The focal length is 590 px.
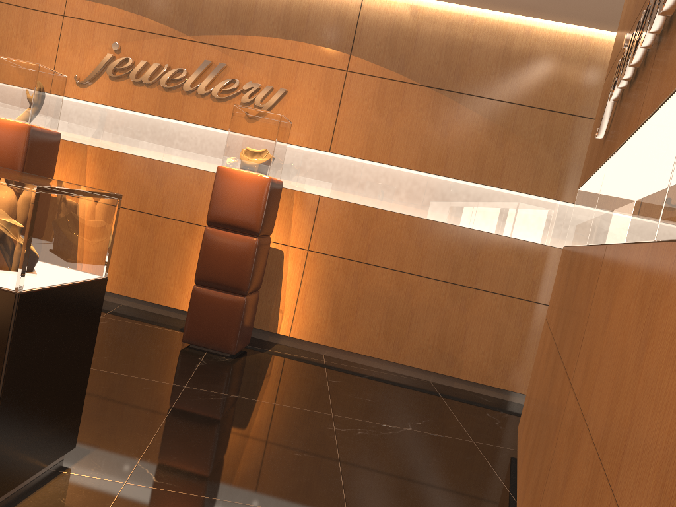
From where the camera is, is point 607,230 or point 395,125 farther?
point 395,125

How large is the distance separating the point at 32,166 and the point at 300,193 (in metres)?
2.29

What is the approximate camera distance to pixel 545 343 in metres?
3.59

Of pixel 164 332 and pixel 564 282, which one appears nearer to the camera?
pixel 564 282

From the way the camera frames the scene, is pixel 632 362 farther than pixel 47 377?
No

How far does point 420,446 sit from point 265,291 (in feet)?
7.53

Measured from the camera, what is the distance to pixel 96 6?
5547 millimetres

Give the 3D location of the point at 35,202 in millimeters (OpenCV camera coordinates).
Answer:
(-1028, -174, 1994)

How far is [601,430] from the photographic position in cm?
141

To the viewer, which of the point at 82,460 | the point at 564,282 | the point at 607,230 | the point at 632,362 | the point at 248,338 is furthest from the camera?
the point at 248,338

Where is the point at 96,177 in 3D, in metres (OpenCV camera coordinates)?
(-2.33, -0.73, 5.63)

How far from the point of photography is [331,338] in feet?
17.8

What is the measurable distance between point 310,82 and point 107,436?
11.7ft

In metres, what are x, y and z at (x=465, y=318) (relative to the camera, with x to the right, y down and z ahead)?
(1.15, 0.59, 5.28)

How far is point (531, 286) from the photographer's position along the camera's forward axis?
205 inches

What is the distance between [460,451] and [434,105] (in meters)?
2.97

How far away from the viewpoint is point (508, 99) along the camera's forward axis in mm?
5138

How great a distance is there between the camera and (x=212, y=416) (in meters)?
3.48

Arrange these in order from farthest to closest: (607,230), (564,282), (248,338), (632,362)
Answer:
(248,338) > (564,282) > (607,230) > (632,362)

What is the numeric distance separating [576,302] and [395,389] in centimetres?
261

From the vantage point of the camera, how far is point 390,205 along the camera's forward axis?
5313 millimetres

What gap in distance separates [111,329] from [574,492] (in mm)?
4099

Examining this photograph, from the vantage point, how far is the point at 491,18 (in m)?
5.12
